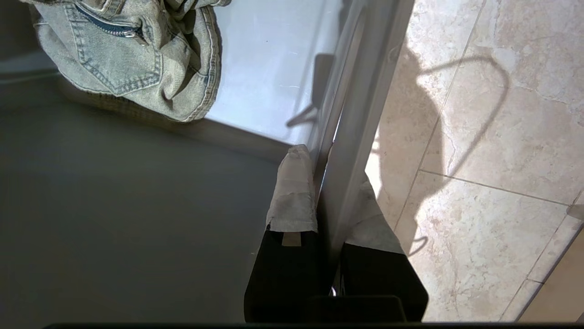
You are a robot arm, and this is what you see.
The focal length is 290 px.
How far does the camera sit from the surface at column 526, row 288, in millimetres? 658 millimetres
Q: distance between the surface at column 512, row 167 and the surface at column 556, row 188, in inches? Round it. 4 inches
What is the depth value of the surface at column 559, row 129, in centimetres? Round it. 54 centimetres
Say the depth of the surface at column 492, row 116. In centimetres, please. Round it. 55 centimetres
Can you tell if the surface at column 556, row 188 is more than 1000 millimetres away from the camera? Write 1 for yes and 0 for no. 0
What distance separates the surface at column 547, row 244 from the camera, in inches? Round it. 24 inches
